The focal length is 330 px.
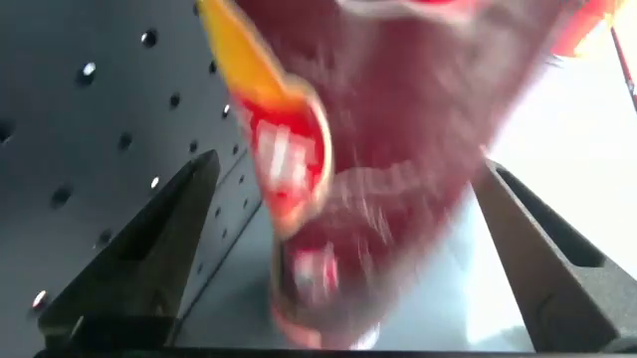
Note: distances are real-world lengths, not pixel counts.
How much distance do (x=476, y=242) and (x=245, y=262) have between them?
0.16 m

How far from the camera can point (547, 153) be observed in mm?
292

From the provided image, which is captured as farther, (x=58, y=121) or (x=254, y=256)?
(x=254, y=256)

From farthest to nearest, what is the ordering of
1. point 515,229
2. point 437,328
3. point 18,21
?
point 437,328
point 515,229
point 18,21

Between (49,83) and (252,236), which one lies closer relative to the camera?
(49,83)

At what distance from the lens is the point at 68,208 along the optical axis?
3.83 inches

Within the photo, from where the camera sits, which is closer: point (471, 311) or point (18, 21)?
point (18, 21)

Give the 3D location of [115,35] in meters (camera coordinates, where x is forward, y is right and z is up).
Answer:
(0.093, -0.059, 0.043)

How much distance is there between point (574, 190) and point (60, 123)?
1.089 feet

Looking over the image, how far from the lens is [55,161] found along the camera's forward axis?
89 millimetres

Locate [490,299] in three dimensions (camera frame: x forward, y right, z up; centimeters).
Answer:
(20.2, 10.7, -7.3)

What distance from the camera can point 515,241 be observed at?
9.9 centimetres

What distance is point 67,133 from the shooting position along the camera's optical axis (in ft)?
0.29

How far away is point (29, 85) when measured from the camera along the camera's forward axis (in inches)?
3.06

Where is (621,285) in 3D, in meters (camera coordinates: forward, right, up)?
(0.074, 0.069, -0.024)

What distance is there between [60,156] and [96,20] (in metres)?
0.04

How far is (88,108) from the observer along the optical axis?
93mm

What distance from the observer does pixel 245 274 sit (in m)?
0.20

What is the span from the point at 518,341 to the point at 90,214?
0.732ft

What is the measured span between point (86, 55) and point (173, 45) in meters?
0.03

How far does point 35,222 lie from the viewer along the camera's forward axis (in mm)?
90

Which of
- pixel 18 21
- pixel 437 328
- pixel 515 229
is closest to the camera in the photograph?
pixel 18 21
